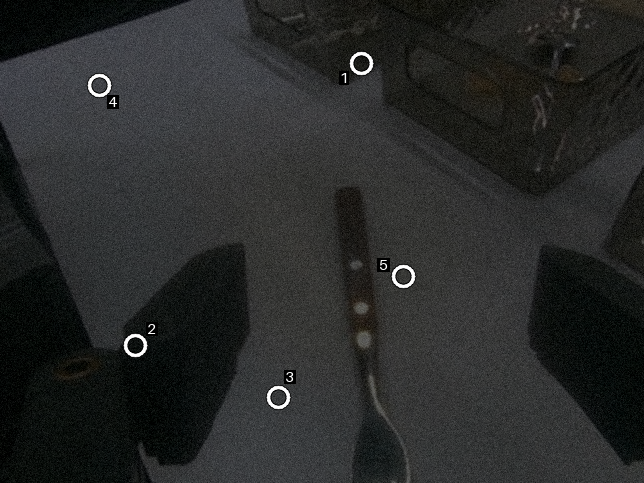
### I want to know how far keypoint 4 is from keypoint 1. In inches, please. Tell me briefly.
Straight line: 9.5 inches.

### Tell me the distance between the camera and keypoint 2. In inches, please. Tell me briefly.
Somewhere near 2.7 inches.

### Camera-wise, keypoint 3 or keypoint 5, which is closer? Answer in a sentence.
Keypoint 3 is the nearer one.

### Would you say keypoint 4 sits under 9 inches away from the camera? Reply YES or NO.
NO

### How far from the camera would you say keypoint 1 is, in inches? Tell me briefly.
Depth: 14.3 inches.

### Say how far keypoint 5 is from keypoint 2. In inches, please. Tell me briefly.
Somewhere around 7.1 inches.

